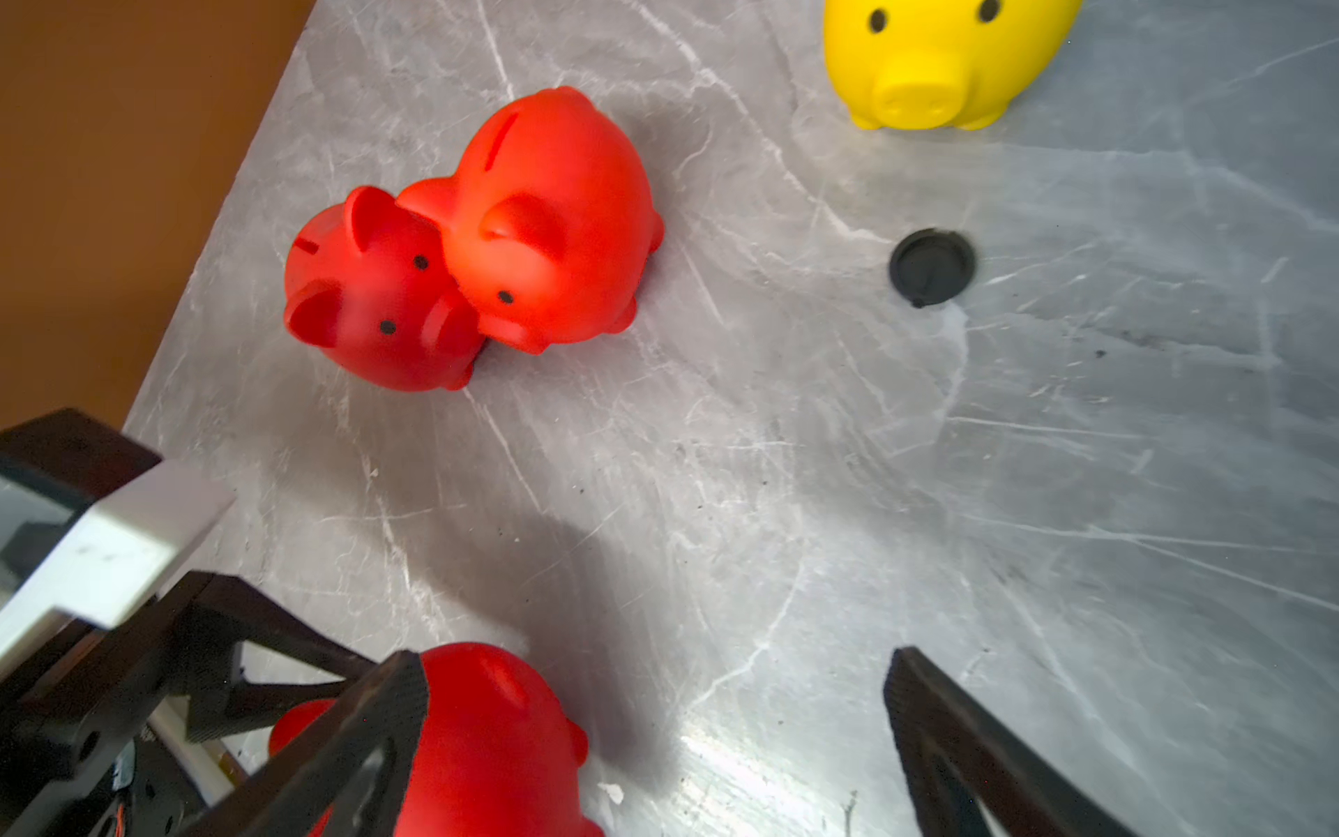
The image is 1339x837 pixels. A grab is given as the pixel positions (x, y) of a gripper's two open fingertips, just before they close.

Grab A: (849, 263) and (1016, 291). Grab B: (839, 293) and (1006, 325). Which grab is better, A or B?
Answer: A

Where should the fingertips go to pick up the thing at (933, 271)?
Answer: [[865, 262], [999, 278]]

